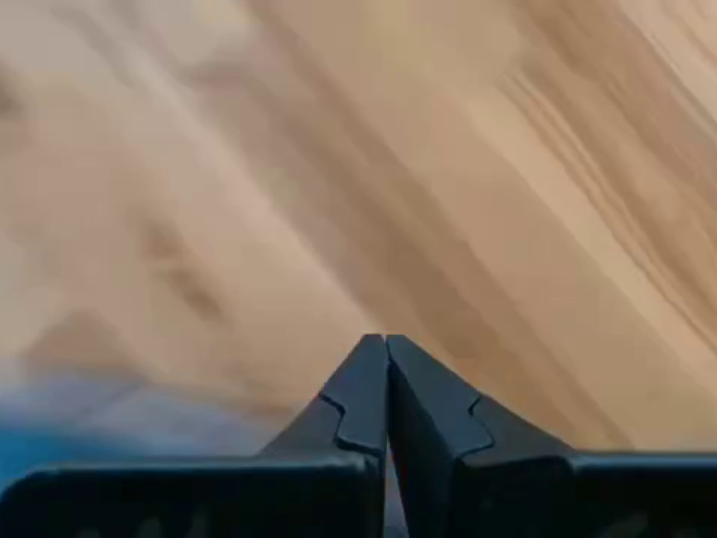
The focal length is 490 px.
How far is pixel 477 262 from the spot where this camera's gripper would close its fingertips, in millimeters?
113

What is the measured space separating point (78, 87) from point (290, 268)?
5.06 inches

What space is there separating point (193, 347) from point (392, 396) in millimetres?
153

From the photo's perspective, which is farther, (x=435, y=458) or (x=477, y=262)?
(x=477, y=262)

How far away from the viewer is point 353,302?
21.2 centimetres

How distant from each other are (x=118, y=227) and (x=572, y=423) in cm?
21.7

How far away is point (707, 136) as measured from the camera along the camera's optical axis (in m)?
0.210

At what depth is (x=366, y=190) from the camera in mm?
213

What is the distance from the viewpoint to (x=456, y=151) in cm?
21.2

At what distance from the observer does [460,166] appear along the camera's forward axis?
0.696ft

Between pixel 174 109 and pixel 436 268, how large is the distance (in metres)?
0.137

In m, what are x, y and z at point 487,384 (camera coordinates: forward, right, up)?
(0.210, 0.055, -0.050)

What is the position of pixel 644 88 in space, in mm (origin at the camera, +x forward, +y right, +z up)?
(211, 123, 77)

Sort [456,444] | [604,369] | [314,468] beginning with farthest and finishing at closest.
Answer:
[604,369] > [456,444] > [314,468]

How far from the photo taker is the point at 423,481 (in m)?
0.073

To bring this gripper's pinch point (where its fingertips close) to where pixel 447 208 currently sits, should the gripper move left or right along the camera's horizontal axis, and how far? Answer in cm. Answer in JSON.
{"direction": "right", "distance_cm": 3.1}

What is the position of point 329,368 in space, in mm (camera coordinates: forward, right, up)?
(211, -13, -43)

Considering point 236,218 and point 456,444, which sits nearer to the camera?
point 456,444

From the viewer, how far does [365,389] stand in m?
0.076

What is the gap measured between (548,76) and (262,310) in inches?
6.33

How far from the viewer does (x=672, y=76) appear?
8.31 inches

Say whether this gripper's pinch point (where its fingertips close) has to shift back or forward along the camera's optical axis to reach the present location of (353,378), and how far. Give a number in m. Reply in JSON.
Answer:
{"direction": "back", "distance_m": 0.030}

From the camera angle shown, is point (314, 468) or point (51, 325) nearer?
point (314, 468)

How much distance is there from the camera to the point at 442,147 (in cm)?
21.2

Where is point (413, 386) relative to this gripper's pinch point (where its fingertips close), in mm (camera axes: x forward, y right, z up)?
(-32, 2, 0)

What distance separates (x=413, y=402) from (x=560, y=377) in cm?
15.7

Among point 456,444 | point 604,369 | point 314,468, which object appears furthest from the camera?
point 604,369
